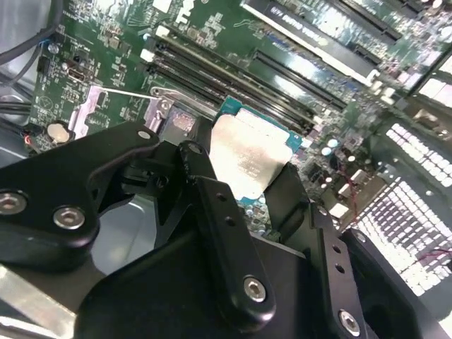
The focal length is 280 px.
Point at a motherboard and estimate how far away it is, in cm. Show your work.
Pixel: (337, 79)
Edge pixels: (34, 99), (403, 99)
Size in the image = 403 - 34 = 369 px
True size: about 29.6 cm
Depth = focal length * true size / size in the image = 280 * 29.6 / 369 = 22.5 cm
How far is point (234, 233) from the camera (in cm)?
7.5
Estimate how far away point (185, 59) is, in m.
0.226
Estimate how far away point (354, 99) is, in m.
0.241
